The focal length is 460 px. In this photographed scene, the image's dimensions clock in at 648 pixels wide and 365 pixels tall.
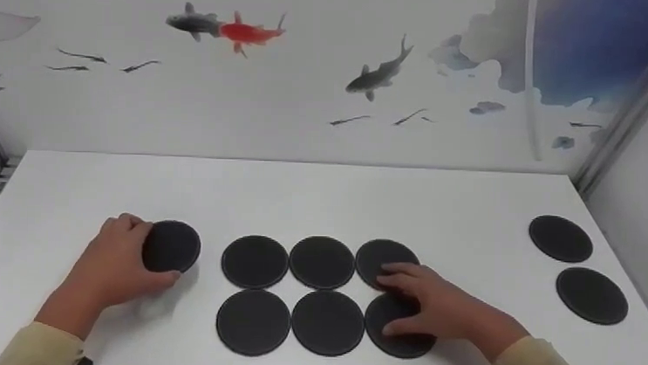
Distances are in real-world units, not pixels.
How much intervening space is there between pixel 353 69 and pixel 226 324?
19.11 inches

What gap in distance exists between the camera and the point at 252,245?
2.543ft

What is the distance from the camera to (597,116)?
938 millimetres

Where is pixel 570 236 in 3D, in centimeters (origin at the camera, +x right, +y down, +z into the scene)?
(44.9, 10.2, 86.7)

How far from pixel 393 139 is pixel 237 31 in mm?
362

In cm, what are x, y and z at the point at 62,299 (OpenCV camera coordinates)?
(-31.3, 14.0, 52.6)

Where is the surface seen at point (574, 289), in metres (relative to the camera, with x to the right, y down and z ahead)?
(0.413, 0.178, 0.778)

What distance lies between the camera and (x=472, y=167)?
0.995 metres

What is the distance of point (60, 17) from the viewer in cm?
74.0

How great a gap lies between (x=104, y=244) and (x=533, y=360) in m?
0.561

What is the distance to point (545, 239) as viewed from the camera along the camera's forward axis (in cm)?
85.7

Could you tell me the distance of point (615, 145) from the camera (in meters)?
0.944

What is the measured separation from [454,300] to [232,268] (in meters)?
0.343

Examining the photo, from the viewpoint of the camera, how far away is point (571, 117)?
3.074ft

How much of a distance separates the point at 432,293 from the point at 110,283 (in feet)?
1.410

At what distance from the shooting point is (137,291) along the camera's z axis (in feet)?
1.927

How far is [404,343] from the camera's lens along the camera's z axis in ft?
2.190
